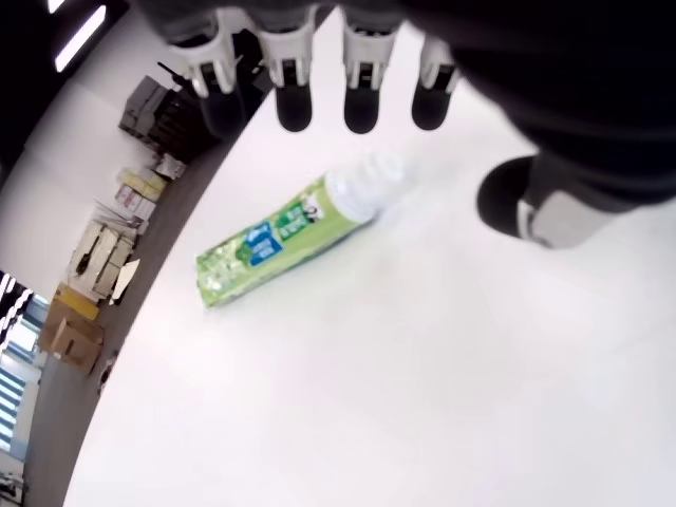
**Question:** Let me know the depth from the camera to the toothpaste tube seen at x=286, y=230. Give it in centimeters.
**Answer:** 18.5

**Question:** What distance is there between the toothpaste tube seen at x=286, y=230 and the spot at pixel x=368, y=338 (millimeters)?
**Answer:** 61

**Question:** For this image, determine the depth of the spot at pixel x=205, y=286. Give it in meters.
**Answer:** 0.238

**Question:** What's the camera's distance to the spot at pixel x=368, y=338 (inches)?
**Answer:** 5.9

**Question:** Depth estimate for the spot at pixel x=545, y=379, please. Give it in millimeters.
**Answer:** 94

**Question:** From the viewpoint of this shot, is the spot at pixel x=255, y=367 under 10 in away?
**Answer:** Yes.

